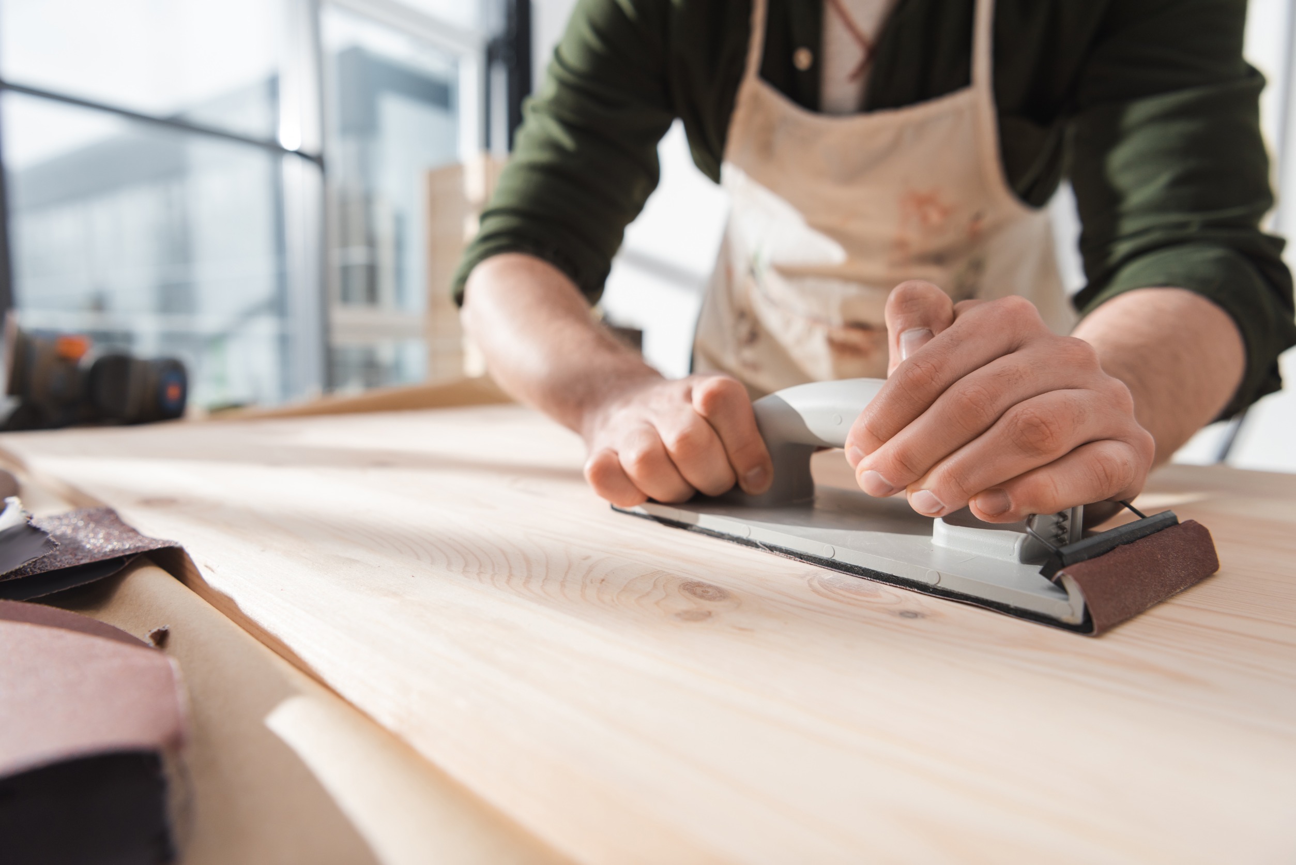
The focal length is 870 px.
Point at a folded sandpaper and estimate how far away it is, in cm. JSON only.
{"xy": [1143, 573], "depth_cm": 30.8}
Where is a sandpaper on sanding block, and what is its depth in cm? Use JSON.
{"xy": [942, 545], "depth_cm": 34.7}
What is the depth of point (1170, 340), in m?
0.487
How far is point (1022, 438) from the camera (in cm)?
32.5
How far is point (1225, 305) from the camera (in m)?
0.519
